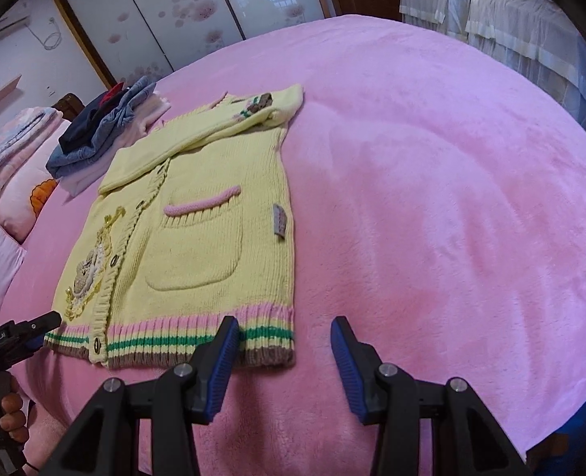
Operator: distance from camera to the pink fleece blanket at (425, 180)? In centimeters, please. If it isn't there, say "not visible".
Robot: 15.4 centimeters
